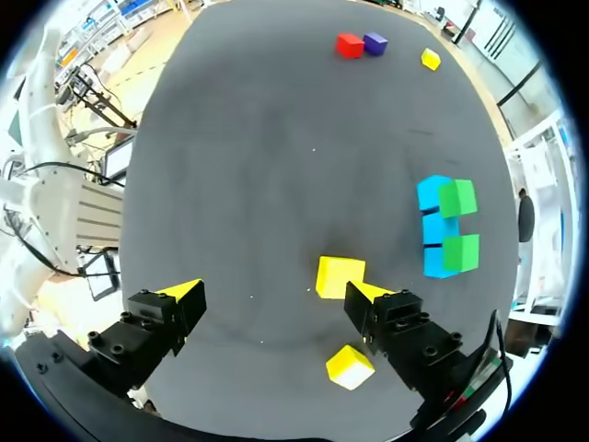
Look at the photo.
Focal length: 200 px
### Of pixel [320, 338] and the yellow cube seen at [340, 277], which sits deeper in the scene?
pixel [320, 338]

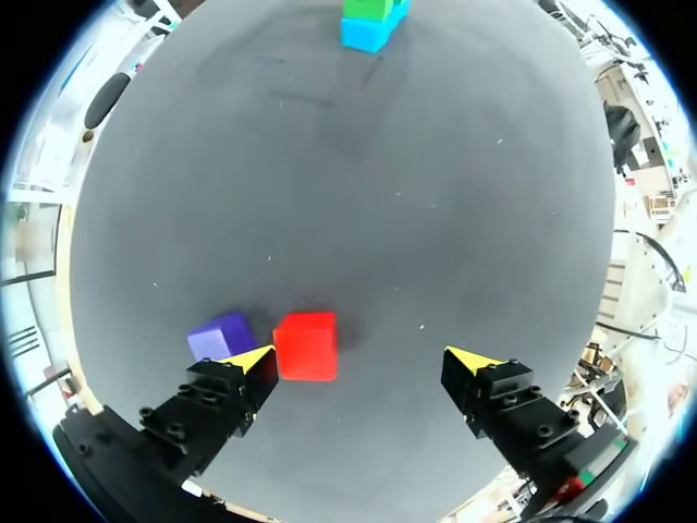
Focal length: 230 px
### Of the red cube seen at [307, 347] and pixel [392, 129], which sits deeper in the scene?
pixel [392, 129]

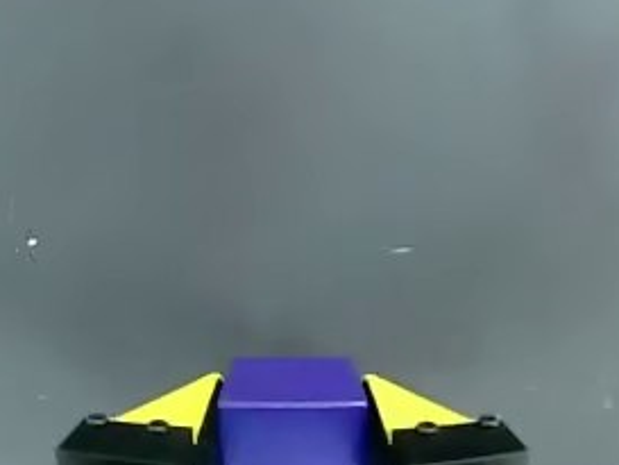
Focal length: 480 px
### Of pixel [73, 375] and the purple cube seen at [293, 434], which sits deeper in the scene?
pixel [73, 375]

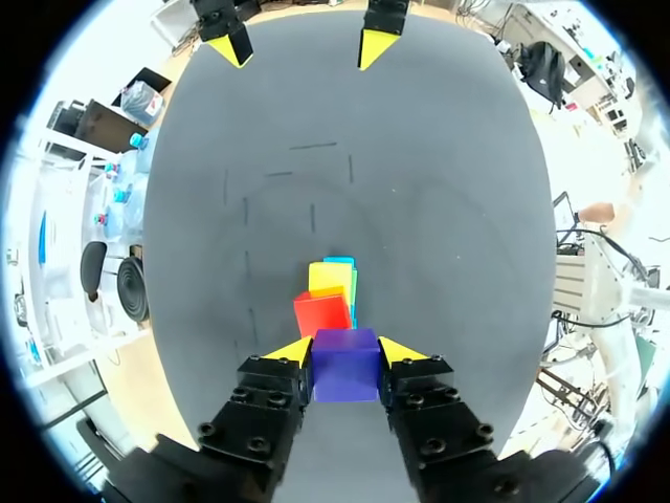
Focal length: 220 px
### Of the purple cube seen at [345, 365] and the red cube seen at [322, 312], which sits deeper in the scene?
the red cube

